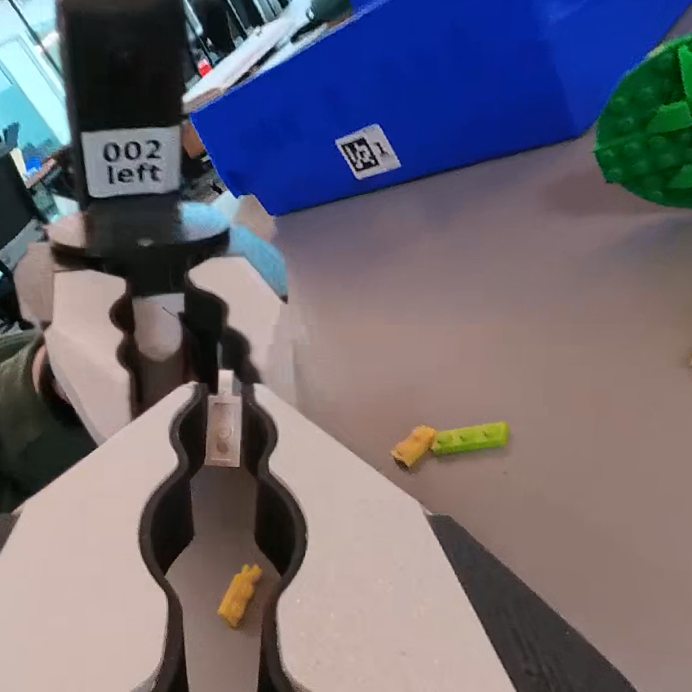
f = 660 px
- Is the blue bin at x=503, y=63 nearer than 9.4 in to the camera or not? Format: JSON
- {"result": false}
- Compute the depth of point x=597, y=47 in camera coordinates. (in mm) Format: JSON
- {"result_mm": 381}
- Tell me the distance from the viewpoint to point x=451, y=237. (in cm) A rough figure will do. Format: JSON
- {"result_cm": 37}
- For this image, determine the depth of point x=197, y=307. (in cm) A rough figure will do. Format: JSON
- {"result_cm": 23}
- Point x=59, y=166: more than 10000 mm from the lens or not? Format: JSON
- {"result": false}
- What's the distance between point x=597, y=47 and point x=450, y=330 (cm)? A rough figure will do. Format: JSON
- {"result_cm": 18}
